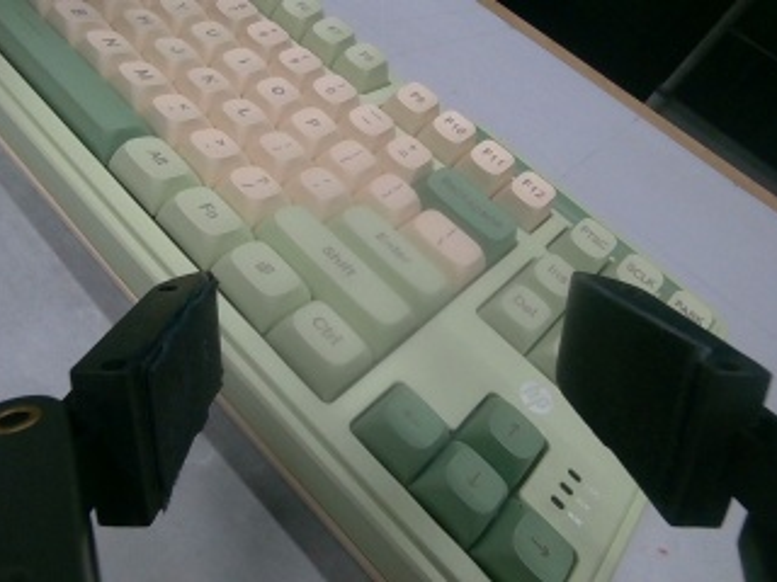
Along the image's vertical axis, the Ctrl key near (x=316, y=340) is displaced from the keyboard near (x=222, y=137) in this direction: down.
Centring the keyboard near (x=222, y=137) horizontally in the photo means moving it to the right.
